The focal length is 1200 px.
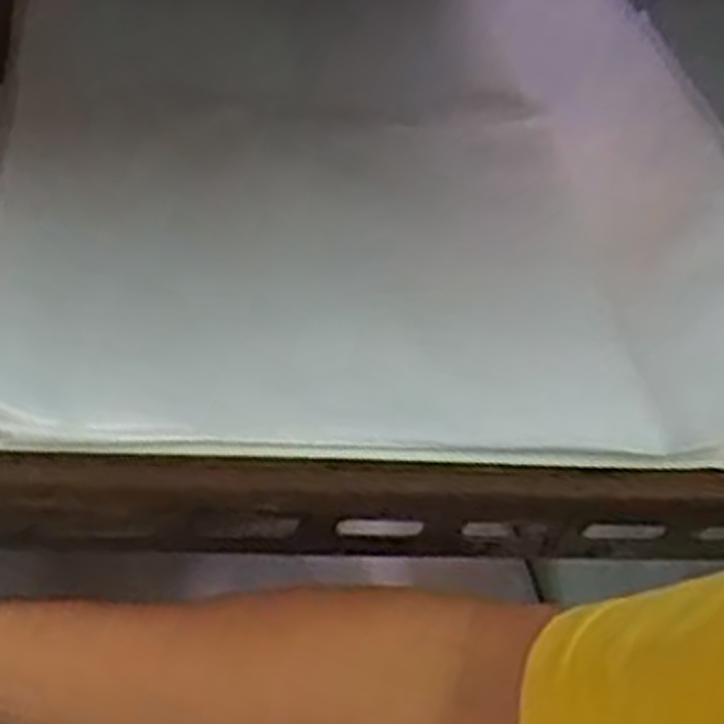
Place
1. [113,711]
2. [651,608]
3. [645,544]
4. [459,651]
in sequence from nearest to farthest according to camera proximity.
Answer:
[651,608] → [459,651] → [113,711] → [645,544]

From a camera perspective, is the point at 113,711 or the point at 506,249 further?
the point at 506,249

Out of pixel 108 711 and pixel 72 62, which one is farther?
pixel 72 62

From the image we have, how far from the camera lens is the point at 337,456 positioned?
44.7cm

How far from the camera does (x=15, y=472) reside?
0.420m

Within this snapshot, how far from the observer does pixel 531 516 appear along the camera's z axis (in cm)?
46.9

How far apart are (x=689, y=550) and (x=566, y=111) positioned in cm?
26.4

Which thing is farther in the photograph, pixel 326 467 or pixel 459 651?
pixel 326 467

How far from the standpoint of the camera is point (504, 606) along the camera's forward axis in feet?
1.321

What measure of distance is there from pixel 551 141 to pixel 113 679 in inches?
14.29

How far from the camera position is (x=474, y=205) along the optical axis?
610 mm

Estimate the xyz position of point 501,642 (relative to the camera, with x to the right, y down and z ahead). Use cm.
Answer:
(4.5, 9.1, 38.9)

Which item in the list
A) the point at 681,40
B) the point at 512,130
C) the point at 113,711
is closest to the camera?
the point at 113,711

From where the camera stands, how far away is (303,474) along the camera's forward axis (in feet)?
1.456

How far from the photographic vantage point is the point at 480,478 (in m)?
0.461

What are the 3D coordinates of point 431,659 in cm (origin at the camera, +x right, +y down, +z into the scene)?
(2.3, 9.9, 39.7)

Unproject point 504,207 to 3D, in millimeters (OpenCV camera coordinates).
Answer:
(71, -77, 608)

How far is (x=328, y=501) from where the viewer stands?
447mm

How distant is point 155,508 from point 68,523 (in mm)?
32

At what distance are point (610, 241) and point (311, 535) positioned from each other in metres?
0.215

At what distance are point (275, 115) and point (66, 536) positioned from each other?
11.38 inches

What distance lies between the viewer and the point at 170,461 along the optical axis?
0.431 metres

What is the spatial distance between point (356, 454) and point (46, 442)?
115mm
